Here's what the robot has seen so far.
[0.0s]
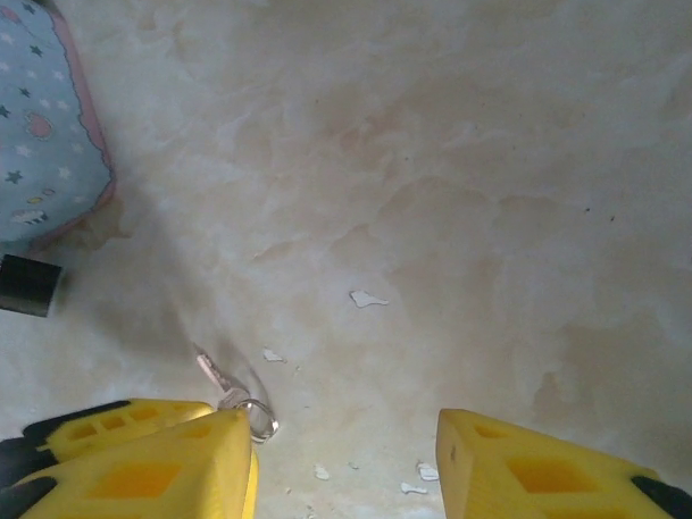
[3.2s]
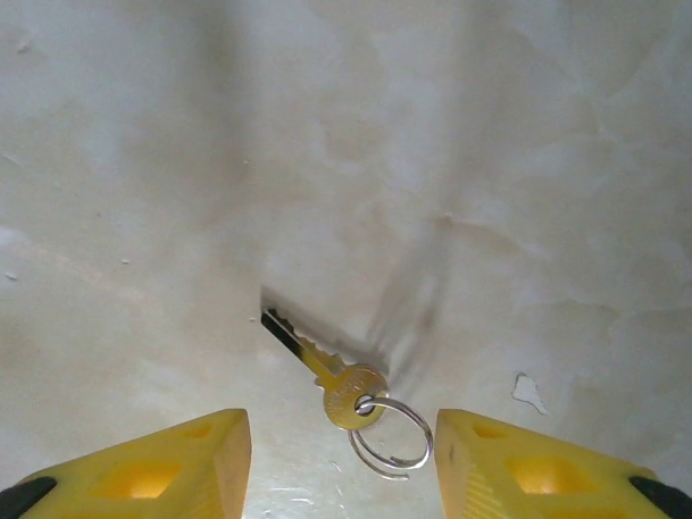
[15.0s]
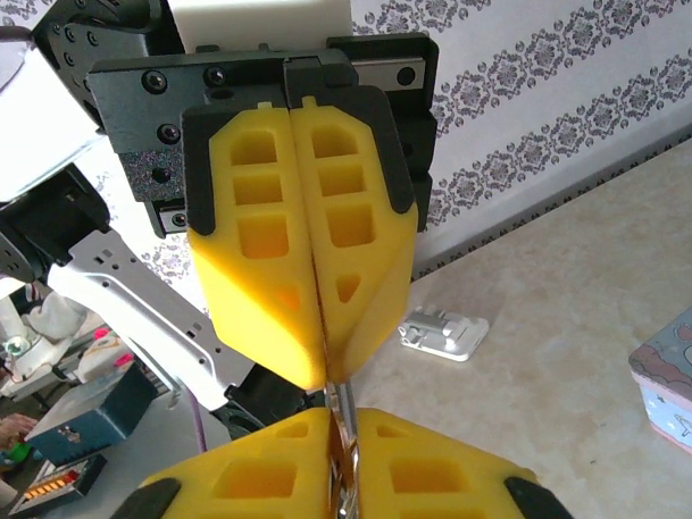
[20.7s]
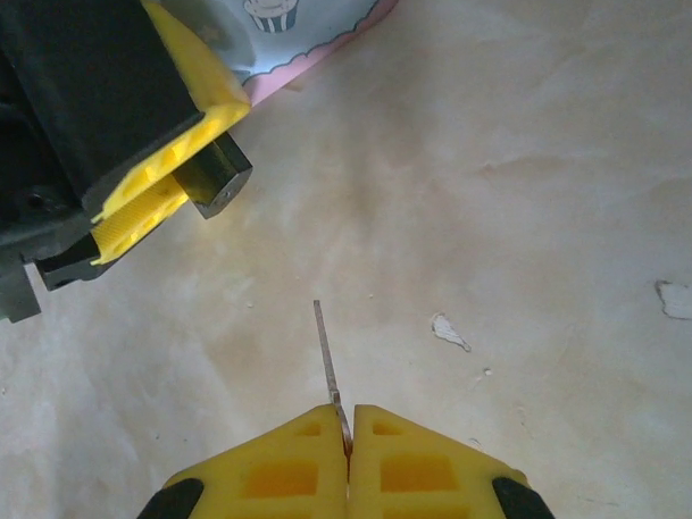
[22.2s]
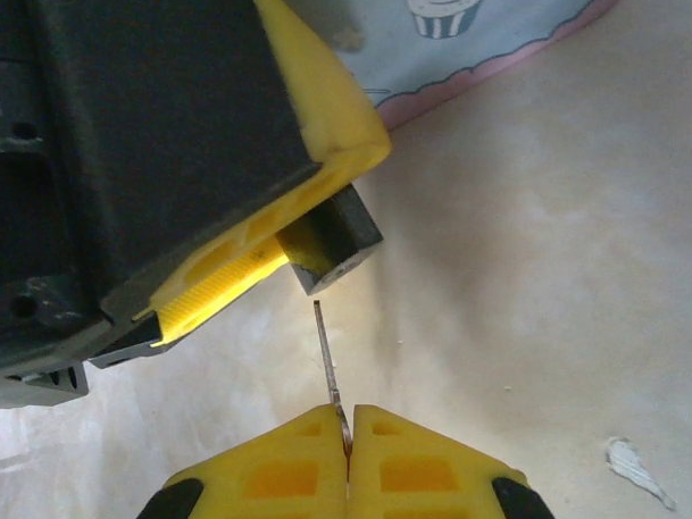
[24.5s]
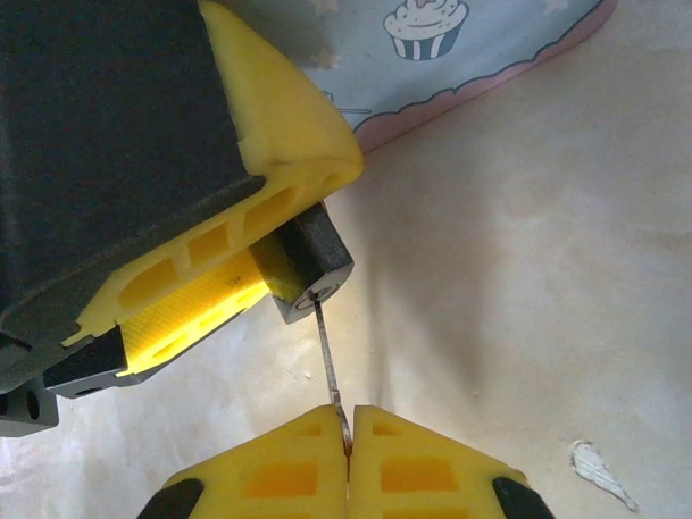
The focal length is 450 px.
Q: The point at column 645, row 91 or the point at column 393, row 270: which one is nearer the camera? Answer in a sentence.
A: Of the point at column 645, row 91 and the point at column 393, row 270, the one in front from the camera's view is the point at column 645, row 91.
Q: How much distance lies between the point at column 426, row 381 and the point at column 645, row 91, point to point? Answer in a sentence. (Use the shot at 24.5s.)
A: Taking depth into account, the point at column 426, row 381 and the point at column 645, row 91 are 80 millimetres apart.
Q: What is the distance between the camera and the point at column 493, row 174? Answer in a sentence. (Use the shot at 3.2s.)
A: The depth at the point at column 493, row 174 is 94 millimetres.
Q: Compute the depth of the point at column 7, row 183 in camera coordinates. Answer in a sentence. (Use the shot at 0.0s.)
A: Relative to the camera, the point at column 7, row 183 sits at a depth of 194 millimetres.
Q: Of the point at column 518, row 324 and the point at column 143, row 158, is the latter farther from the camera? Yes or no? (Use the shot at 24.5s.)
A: no
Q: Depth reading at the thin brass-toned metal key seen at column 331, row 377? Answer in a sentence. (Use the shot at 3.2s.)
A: The depth at the thin brass-toned metal key seen at column 331, row 377 is 103 millimetres.
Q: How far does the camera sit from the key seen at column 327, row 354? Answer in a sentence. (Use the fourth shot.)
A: Along the camera's viewing axis, the key seen at column 327, row 354 is 134 millimetres out.
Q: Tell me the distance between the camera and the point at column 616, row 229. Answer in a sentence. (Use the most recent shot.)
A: From the lens, the point at column 616, row 229 is about 91 millimetres away.
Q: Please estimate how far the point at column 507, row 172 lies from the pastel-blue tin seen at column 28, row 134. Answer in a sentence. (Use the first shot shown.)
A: Measured in 3D, the distance from the point at column 507, row 172 to the pastel-blue tin seen at column 28, row 134 is 211 millimetres.
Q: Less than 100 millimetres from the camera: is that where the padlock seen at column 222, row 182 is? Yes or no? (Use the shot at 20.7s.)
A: no
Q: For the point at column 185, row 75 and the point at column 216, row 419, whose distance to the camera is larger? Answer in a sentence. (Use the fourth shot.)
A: Of the point at column 185, row 75 and the point at column 216, row 419, the more distant from the viewpoint is the point at column 216, row 419.
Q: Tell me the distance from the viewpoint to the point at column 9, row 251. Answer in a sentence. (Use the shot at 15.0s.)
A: The point at column 9, row 251 appears at a camera distance of 358 millimetres.
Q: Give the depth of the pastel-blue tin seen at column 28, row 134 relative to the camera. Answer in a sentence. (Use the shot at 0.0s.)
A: The depth at the pastel-blue tin seen at column 28, row 134 is 203 millimetres.
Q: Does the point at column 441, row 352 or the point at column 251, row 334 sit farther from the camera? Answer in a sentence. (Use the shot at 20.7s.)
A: From the camera's viewpoint, the farther of the point at column 441, row 352 and the point at column 251, row 334 is the point at column 251, row 334.
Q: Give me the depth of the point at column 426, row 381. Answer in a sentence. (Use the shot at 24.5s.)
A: The estimated depth of the point at column 426, row 381 from the camera is 108 millimetres.
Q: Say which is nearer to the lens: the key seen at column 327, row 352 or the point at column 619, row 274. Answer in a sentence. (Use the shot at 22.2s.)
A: Comparing the key seen at column 327, row 352 and the point at column 619, row 274, the smaller distance from the camera belongs to the point at column 619, row 274.
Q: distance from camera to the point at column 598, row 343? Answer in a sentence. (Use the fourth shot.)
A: The distance between the lens and the point at column 598, row 343 is 99 millimetres.
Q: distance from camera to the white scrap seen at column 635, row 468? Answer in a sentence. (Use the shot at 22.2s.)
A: From the lens, the white scrap seen at column 635, row 468 is about 80 millimetres away.
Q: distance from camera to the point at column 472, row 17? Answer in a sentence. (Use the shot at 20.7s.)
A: The point at column 472, row 17 has a depth from the camera of 133 millimetres.
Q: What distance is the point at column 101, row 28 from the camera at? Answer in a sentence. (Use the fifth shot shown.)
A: The distance from the camera to the point at column 101, row 28 is 66 millimetres.
